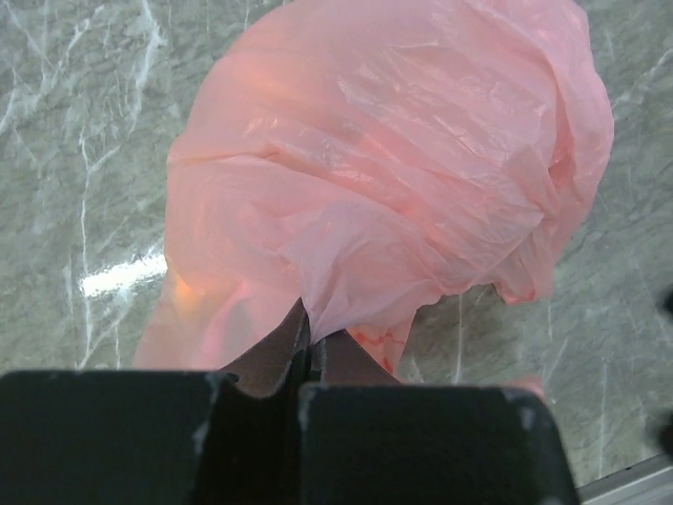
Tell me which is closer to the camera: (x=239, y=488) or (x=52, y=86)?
(x=239, y=488)

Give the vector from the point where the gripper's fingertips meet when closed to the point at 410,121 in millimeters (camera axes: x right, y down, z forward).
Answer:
(38, -74, 24)

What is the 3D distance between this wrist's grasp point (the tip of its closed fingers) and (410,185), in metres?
0.06

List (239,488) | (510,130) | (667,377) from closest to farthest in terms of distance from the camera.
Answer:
(239,488)
(510,130)
(667,377)

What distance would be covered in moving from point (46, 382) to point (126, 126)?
1.048 ft

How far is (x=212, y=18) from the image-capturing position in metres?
0.31

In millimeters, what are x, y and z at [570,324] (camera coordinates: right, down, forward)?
(192, 57, 333)

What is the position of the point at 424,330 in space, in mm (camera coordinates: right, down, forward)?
(70, 59, 321)

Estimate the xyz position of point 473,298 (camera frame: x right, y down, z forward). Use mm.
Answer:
(110, 34, 326)

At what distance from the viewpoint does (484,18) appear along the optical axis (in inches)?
7.02

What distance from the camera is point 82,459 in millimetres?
30

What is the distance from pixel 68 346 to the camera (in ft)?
0.97

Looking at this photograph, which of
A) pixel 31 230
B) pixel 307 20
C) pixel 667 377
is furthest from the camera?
pixel 667 377

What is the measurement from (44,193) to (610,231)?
1.459 feet

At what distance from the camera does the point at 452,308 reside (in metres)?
0.32

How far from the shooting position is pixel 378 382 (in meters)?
0.08

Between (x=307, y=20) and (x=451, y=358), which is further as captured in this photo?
(x=451, y=358)

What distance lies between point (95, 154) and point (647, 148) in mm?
445

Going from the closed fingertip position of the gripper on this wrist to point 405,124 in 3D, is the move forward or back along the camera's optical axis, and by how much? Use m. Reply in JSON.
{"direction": "forward", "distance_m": 0.023}

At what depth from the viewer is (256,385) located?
7.1 centimetres

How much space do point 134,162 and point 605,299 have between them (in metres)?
0.39

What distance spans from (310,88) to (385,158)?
4.6 centimetres

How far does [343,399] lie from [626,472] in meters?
0.42

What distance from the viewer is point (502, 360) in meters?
0.33

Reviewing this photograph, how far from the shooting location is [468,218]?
17.3cm

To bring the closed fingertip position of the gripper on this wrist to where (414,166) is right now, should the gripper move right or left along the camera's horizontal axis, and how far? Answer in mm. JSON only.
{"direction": "right", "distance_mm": 39}
